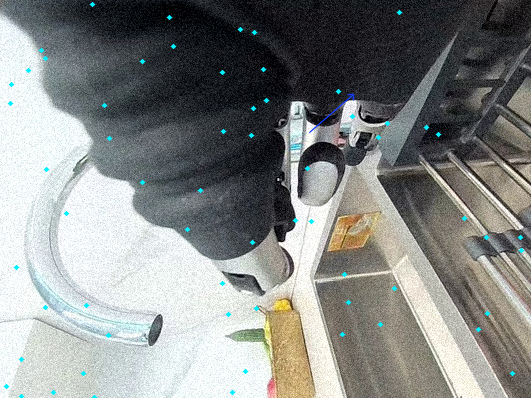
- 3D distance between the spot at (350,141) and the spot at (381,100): 2.6 inches.
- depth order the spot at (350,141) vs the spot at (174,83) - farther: The spot at (350,141).
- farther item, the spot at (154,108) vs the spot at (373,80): The spot at (373,80).
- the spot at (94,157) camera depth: 1.8 inches.
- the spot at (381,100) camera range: 3.2 inches.
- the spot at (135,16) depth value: 1.3 inches.
